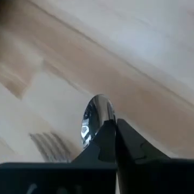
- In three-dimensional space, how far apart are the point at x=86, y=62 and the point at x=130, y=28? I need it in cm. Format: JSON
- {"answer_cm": 4.5}
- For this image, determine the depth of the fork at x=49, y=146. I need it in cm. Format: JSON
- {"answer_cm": 16.3}
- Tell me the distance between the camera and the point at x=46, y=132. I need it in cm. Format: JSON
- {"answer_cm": 16.4}
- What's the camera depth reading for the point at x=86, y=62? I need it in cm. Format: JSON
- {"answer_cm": 15.2}
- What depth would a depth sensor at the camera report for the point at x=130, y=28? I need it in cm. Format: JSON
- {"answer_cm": 14.0}
